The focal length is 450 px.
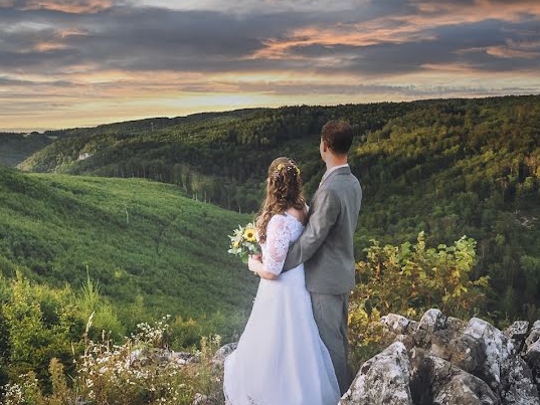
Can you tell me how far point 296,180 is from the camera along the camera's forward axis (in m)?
4.88

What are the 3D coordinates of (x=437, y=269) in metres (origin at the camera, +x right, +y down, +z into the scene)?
(3.04, 1.24, 8.28)

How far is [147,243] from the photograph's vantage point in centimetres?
5017

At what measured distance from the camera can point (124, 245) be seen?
45.5 m

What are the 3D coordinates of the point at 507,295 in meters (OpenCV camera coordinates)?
(31.70, 12.66, 61.16)

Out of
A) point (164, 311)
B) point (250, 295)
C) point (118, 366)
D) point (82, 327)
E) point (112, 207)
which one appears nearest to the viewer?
point (118, 366)

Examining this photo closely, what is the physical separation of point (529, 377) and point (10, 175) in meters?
50.7

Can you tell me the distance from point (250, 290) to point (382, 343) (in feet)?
140

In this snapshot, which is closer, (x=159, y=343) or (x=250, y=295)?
(x=159, y=343)

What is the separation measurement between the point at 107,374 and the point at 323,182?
150 inches

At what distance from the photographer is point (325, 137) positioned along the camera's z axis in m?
4.65

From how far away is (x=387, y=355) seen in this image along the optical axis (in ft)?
14.6

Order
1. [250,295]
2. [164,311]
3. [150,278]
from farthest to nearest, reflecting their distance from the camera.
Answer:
[250,295], [150,278], [164,311]

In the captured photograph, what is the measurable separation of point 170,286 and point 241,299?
7889 mm

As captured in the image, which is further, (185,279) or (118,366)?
(185,279)

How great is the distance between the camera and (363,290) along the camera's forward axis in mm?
8846

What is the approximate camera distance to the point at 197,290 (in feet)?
133

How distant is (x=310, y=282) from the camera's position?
16.0 feet

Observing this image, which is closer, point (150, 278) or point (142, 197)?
point (150, 278)

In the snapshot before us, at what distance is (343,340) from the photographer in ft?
16.5

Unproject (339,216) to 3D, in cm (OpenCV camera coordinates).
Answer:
(70, 15, 460)

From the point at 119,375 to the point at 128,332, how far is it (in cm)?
553

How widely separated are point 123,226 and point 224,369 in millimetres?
49617
